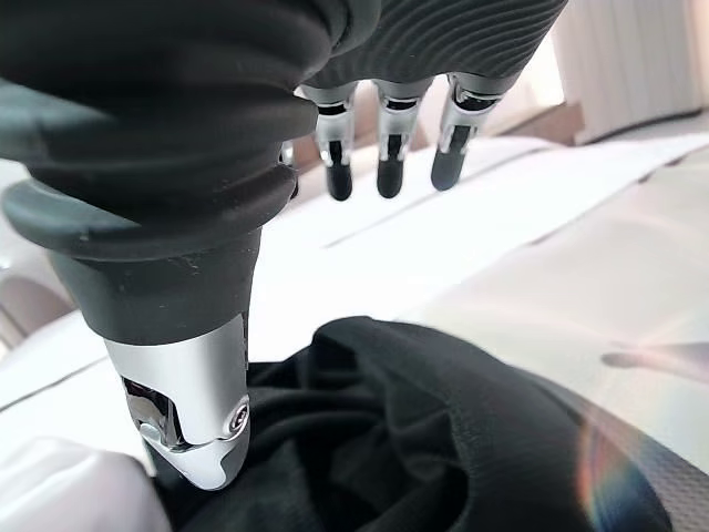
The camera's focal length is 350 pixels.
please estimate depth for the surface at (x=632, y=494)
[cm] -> ~13.8 centimetres
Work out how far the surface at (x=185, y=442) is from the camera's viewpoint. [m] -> ~0.078 metres
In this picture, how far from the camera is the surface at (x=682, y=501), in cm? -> ~13.4 centimetres
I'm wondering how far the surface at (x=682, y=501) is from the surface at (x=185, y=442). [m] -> ~0.186 metres
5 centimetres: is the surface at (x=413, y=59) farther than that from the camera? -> Yes
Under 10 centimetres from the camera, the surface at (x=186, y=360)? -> Yes
